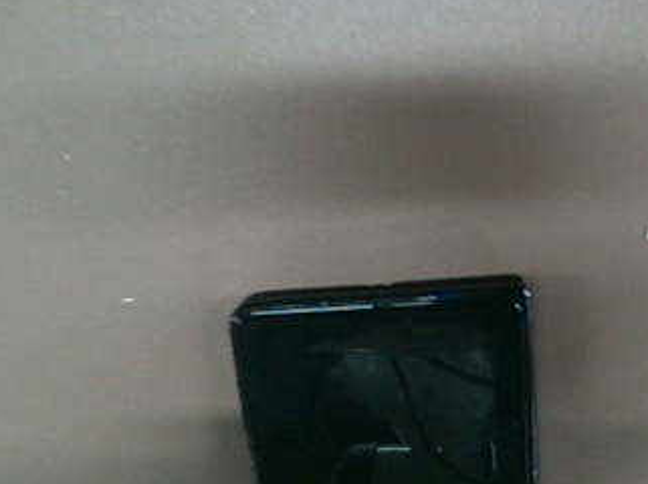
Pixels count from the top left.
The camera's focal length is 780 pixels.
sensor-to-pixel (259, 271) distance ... 19.3 cm
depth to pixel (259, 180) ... 18.7 cm
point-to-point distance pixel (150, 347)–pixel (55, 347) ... 2.4 cm
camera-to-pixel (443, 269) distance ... 18.6 cm
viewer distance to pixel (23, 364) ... 20.7 cm
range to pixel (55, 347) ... 20.5 cm
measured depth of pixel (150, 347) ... 20.2 cm
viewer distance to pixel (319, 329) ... 18.2 cm
